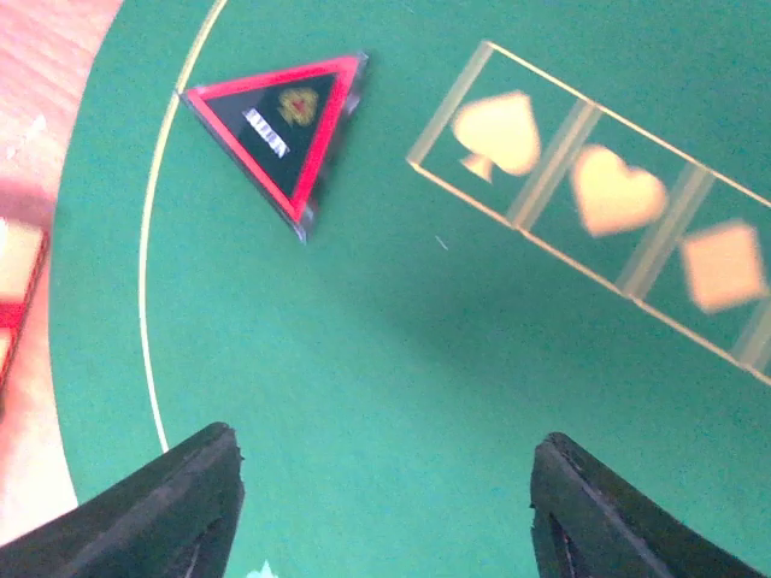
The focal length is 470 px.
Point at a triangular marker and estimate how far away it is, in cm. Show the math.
Location: (277, 121)
Edge pixels: (242, 168), (366, 61)
Apparent span = √((366 - 242)² + (168 - 61)²) = 164 px
Physical span ≈ 5.7 cm
Distance from the camera = focal length · physical span / apparent span = 470 · 5.7 / 164 = 16.3 cm
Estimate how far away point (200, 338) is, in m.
0.167
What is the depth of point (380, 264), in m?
0.166
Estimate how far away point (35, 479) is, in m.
0.167
